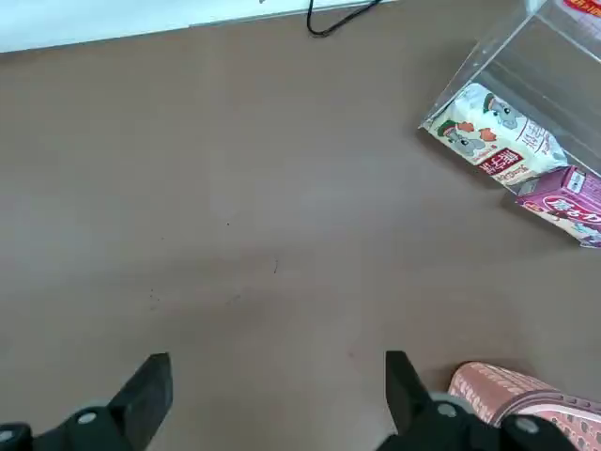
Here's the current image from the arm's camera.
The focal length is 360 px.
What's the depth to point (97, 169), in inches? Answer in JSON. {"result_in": 21.9}
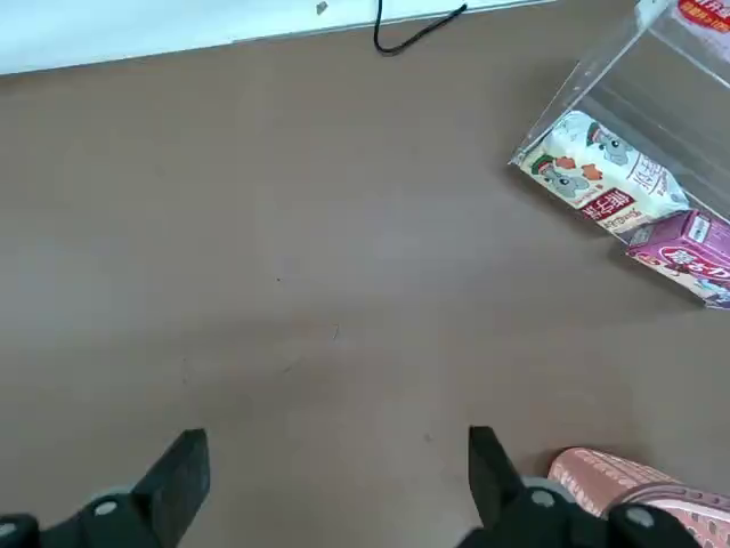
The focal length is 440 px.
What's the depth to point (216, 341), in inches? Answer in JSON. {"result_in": 22.1}
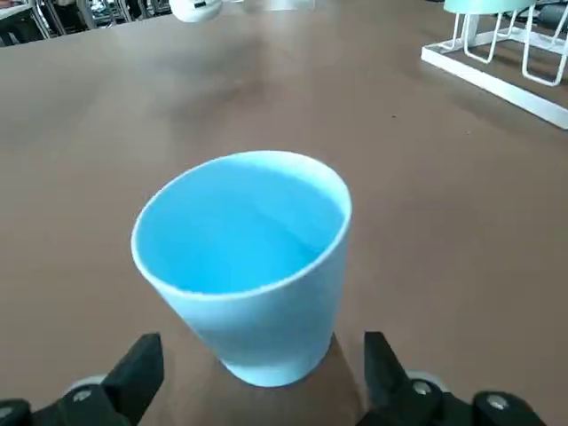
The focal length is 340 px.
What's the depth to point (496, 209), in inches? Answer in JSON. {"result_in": 8.7}
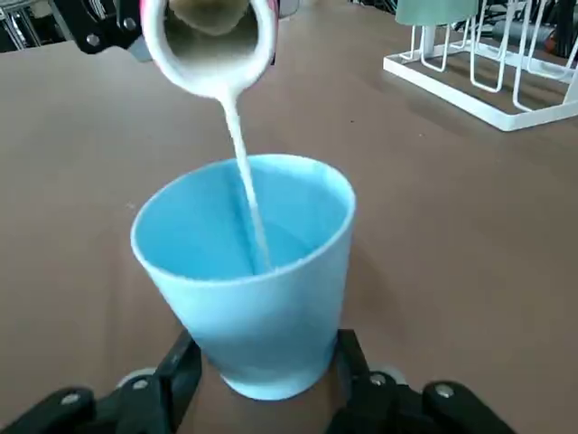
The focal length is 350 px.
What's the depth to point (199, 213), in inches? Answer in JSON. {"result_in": 5.7}
